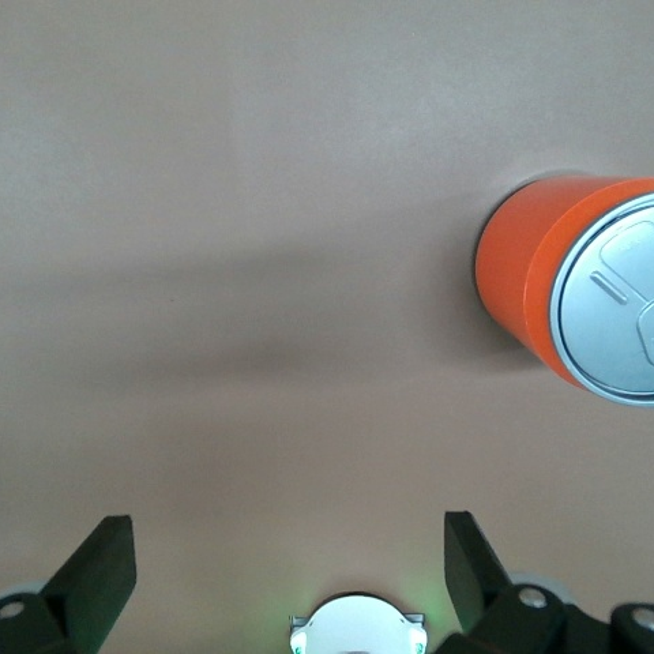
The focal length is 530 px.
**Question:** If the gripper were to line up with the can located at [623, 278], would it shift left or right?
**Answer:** Right.

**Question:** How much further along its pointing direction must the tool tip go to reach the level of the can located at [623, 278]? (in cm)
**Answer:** 22.8 cm.

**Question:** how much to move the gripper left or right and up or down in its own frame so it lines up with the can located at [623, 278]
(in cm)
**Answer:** 23.2 cm right, 7.1 cm up.

